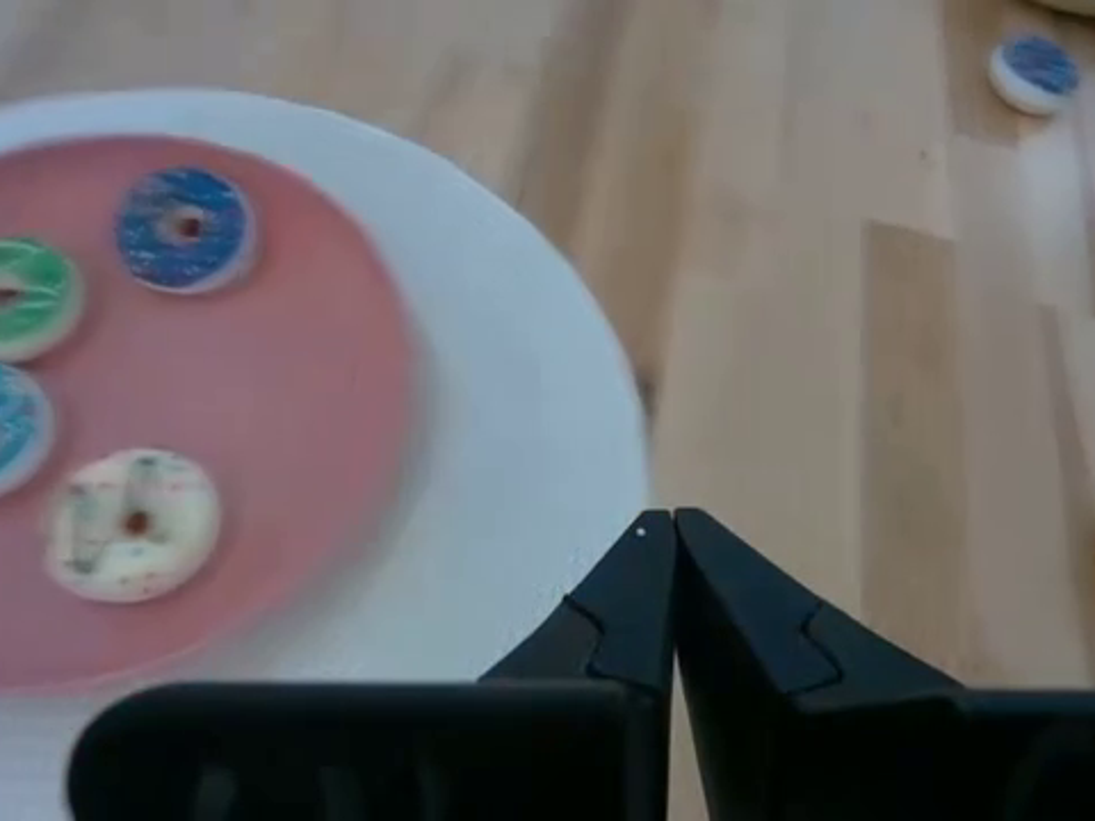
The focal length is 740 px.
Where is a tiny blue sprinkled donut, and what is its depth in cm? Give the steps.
Position in the image: (185, 215)
Edges: (117, 230), (256, 230)
Size in pixels = 256 − 117 = 139 px
Real size ≈ 4.8 cm
Distance = focal length × real size ÷ size in pixels = 740 × 4.8 ÷ 139 = 25.6 cm
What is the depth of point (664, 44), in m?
0.39
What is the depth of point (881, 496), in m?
0.30
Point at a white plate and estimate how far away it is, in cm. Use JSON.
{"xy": [525, 493], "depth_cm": 26.9}
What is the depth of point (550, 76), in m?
0.36
